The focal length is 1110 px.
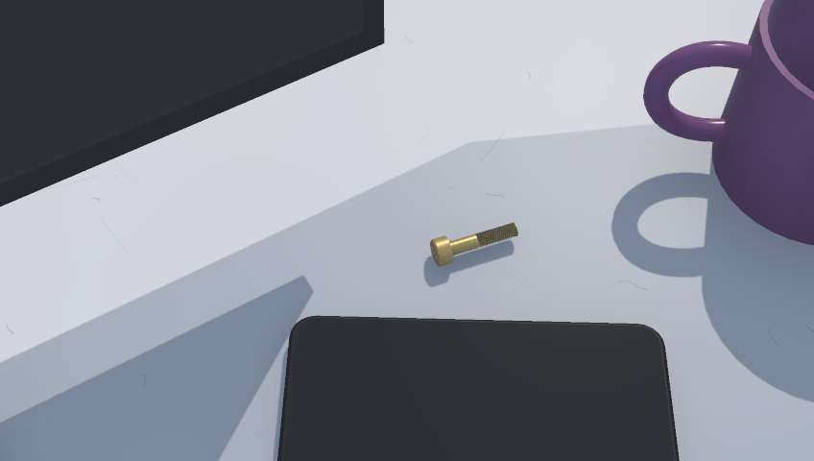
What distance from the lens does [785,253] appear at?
1.467 ft

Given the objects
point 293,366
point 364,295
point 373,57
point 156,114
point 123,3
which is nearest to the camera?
point 123,3

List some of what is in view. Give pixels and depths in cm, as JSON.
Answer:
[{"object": "bolt", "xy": [468, 243], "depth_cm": 43.9}]

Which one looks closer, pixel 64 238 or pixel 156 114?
pixel 156 114

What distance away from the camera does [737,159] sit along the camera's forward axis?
0.448 m

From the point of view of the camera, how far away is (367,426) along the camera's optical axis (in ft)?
1.289

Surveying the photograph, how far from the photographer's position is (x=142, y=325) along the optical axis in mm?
425

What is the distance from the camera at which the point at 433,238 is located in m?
0.450

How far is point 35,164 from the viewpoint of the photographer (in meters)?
0.361

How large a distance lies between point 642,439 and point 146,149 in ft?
0.783

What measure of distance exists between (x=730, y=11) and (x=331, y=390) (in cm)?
27.4

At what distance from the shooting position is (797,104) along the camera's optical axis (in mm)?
401

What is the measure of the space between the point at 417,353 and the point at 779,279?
0.150 m

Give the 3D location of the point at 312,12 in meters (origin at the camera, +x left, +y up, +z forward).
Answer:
(0.032, 0.074, 0.379)

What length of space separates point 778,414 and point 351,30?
0.688ft

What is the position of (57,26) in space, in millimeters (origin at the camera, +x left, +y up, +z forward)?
(103, 60, 325)

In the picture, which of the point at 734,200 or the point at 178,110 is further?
the point at 734,200

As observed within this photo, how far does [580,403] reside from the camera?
399 millimetres
